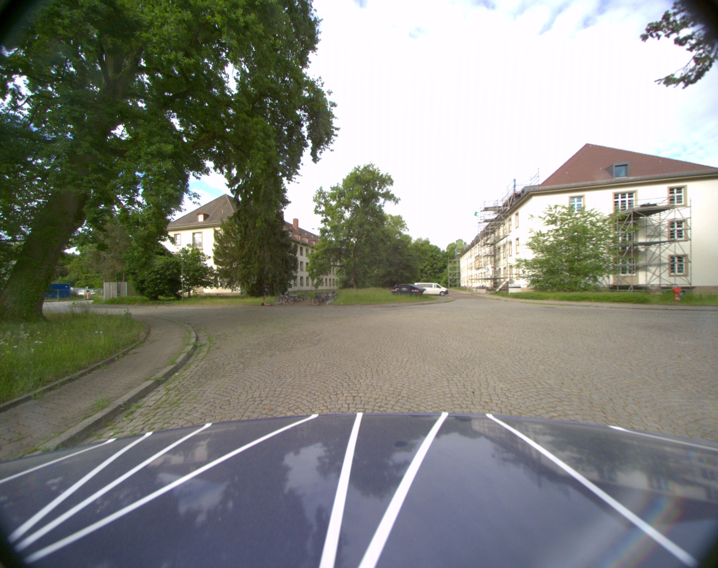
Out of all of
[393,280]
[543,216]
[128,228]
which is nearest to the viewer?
[128,228]

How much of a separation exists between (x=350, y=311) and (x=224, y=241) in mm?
20988

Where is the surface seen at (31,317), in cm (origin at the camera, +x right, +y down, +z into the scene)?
(-1292, 122, 992)

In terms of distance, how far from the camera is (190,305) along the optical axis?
25195 mm

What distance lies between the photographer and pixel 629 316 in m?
11.6

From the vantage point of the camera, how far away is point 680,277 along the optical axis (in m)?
25.5

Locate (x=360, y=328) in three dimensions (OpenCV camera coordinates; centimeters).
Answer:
(0, 160, 972)

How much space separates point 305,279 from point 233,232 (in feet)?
101

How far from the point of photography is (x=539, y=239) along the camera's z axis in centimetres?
2350

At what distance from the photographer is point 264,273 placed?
27124mm

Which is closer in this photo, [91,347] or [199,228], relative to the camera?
[91,347]

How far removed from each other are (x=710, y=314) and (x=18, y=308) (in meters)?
29.4

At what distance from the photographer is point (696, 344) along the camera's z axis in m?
6.62

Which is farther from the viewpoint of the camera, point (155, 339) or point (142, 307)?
point (142, 307)

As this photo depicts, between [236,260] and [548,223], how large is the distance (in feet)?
104

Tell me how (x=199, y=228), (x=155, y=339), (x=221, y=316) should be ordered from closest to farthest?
(x=155, y=339)
(x=221, y=316)
(x=199, y=228)

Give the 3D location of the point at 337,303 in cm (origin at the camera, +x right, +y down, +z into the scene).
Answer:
(-198, 146, 2186)

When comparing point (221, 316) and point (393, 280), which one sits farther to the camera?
point (393, 280)

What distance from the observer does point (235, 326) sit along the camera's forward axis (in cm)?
1149

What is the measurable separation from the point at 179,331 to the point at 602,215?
107 feet

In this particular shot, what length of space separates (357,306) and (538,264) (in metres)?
22.6

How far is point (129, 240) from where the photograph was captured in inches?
296

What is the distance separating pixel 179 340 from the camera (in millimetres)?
8380
